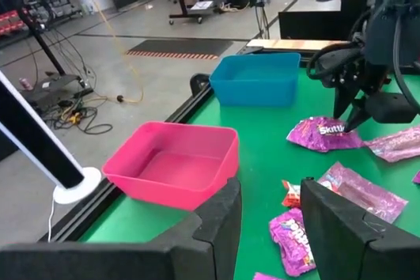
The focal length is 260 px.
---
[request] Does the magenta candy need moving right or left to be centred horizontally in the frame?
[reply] left
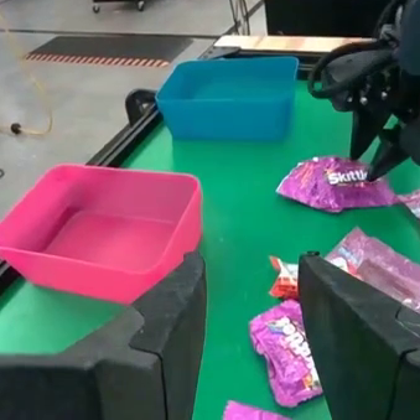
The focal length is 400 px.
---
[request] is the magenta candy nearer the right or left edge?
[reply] right
